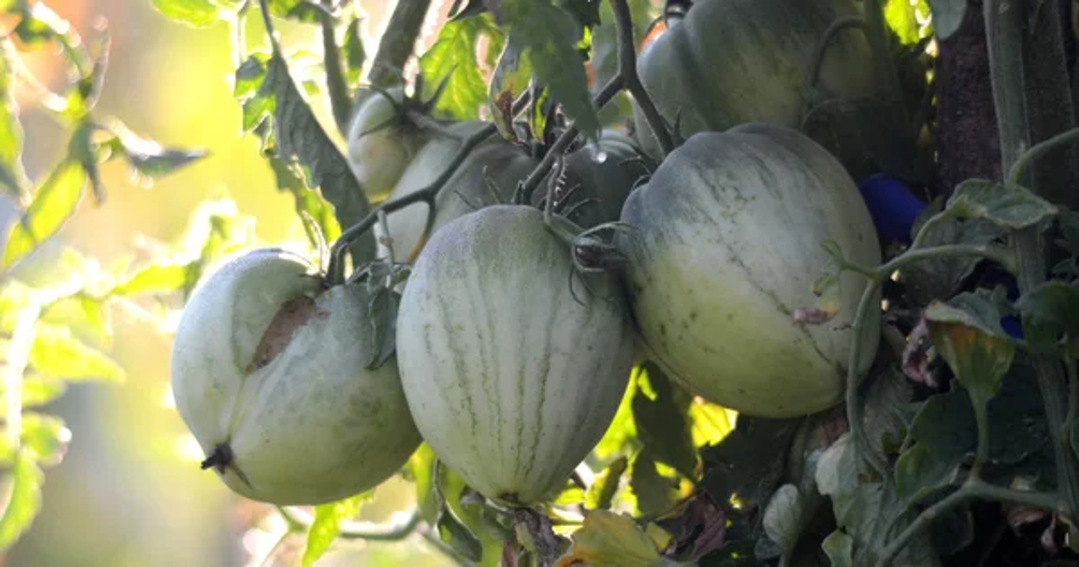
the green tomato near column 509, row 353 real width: 6.4 cm
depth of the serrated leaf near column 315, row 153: 62.4 cm
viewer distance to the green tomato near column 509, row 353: 53.8 cm
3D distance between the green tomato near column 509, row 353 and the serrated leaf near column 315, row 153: 12.1 cm
